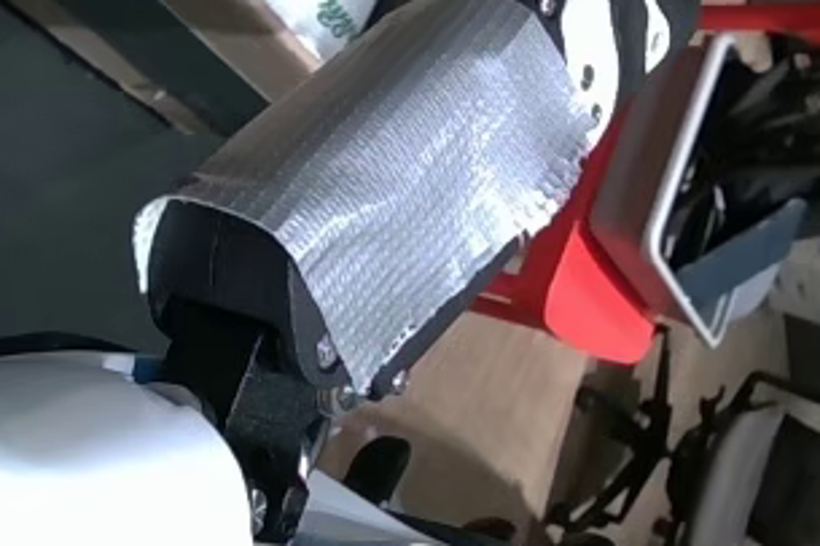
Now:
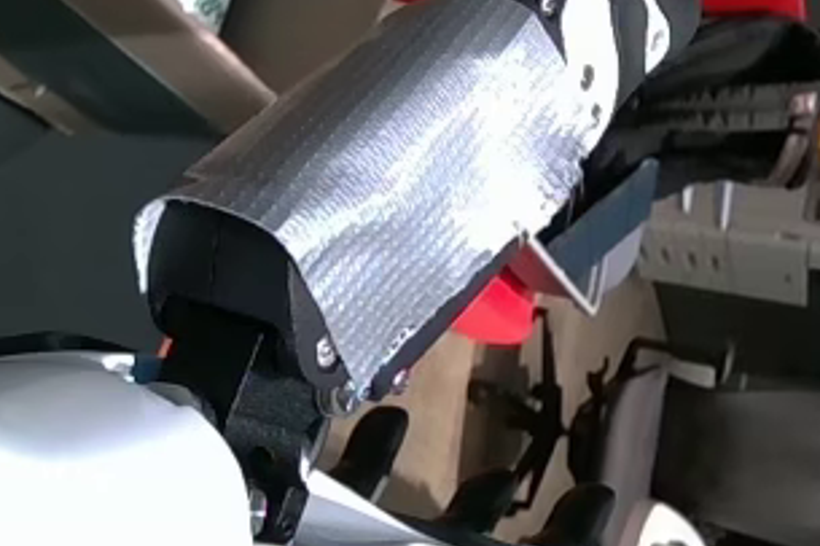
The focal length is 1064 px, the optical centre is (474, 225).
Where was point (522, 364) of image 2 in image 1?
[636, 378]
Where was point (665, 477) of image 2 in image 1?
[763, 519]
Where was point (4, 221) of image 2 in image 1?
[111, 216]
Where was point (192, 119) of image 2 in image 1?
hidden
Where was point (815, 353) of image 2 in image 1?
out of view
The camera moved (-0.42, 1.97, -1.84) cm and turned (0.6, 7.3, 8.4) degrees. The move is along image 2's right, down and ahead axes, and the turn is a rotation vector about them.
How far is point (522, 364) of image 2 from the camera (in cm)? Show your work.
In image 1: (636, 378)
Lens distortion: small
Without the rotation = (636, 378) rotated by (-0.6, -7.3, -8.4) degrees = (521, 372)
Disparity in y = 372 − 364 = 8 px, too small to triangulate
Depth ≈ 298.9 cm
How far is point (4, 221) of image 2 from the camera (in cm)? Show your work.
In image 1: (111, 216)
Lens distortion: small
Without the rotation = (111, 216) rotated by (-0.6, -7.3, -8.4) degrees = (-44, 293)
Disparity in y = 293 − 221 = 72 px
Pixels from centre = 293 − 225 = 68 px
Depth = (focal length × move down − pixels from centre × move ahead) ÷ disparity = (1064 × 1.97 − 68 × (-1.84)) ÷ 72 = (2096.08 − (-125.12)) ÷ 72 = 2221.2 ÷ 72 = 30.8 cm
